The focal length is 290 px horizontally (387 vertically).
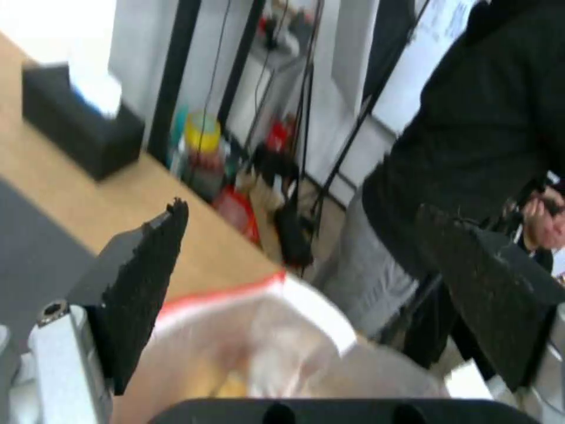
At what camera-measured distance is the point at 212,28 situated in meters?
0.979

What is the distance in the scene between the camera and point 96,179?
606mm

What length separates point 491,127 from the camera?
619 millimetres

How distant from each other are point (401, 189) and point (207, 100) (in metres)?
0.784

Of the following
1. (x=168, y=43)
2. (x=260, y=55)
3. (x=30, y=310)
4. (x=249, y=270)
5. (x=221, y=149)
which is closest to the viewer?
(x=30, y=310)

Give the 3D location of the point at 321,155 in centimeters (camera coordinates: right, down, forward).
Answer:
(36.5, -40.4, 275.0)

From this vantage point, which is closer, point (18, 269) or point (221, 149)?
point (18, 269)

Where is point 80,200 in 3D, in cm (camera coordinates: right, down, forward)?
(-40.4, -1.6, 56.5)

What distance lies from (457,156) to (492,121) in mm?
86

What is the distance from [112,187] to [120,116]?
0.119 meters

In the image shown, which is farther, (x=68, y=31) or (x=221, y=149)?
(x=221, y=149)

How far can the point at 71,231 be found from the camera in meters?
0.521

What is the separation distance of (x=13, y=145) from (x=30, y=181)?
75 mm

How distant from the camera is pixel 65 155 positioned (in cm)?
59.1

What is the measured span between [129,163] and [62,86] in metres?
0.171

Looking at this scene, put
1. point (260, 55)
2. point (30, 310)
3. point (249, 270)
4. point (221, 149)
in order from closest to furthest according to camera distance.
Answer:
point (30, 310), point (249, 270), point (221, 149), point (260, 55)

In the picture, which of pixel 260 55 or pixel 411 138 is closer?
pixel 411 138

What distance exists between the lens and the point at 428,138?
28.36 inches

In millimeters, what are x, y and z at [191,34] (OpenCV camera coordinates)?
(-253, -364, 783)

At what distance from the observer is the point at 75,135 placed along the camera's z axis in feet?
1.859

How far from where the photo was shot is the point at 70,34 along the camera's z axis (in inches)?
27.29

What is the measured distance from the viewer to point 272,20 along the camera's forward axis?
1.791m

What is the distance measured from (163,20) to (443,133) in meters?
0.773
